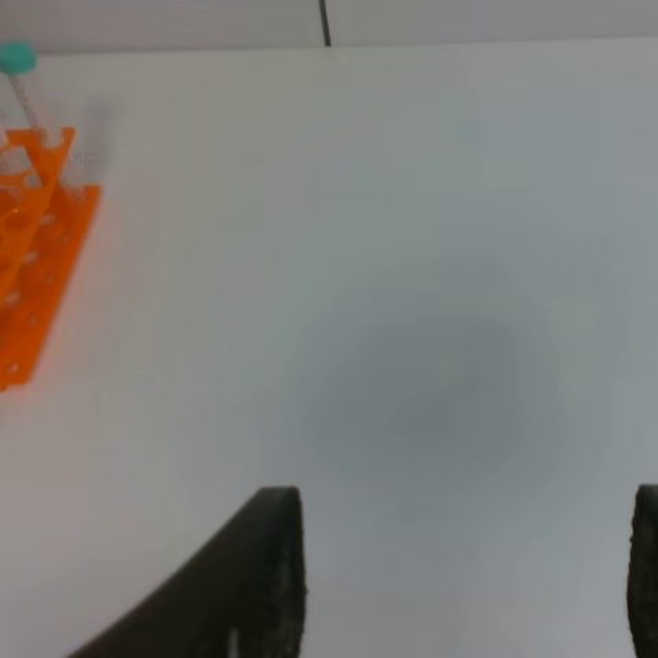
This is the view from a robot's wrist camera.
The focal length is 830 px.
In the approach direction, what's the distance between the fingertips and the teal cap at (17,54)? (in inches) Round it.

That'd be 15 in.

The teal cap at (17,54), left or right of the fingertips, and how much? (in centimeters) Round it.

Approximately 22 cm to the left.

